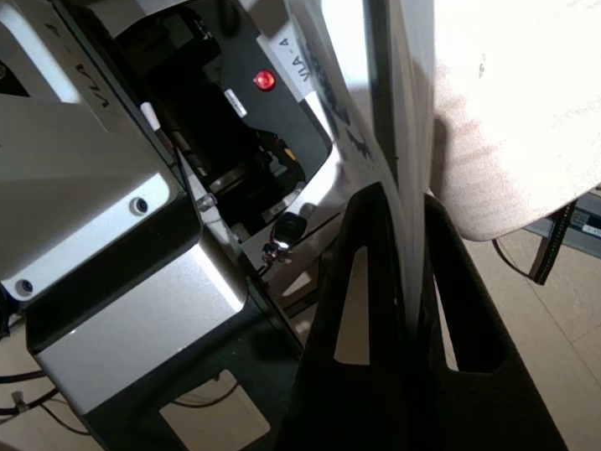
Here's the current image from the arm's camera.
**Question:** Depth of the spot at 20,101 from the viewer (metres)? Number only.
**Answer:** 0.249

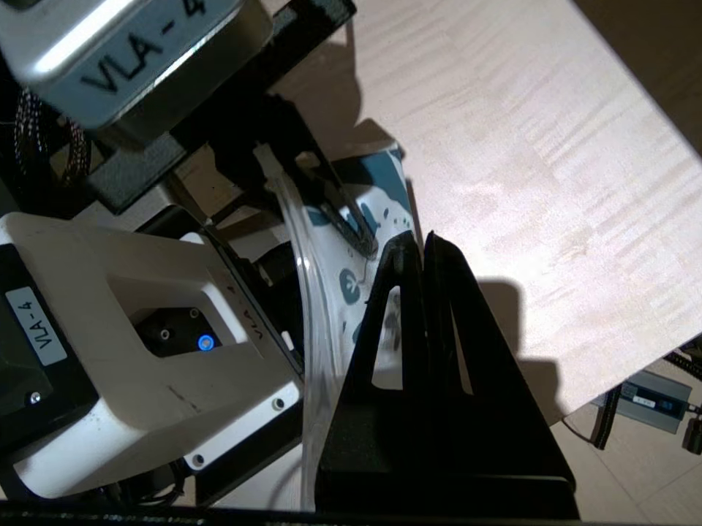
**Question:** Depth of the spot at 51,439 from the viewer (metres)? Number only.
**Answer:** 0.220

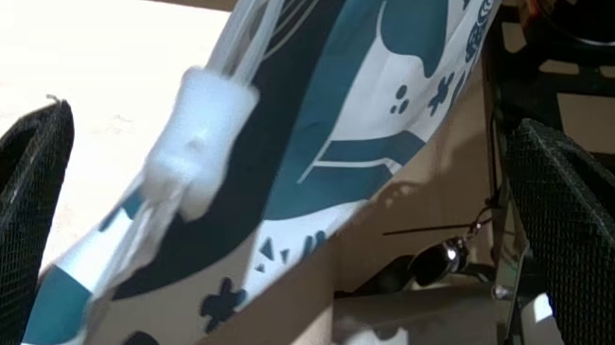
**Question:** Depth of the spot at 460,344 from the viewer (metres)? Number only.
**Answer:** 0.801

